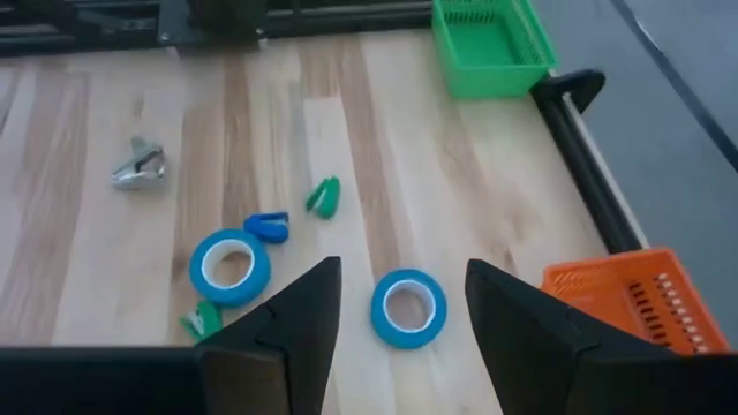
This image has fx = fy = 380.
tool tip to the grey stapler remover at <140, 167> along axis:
9.7 in
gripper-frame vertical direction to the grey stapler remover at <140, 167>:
down
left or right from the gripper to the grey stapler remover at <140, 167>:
left
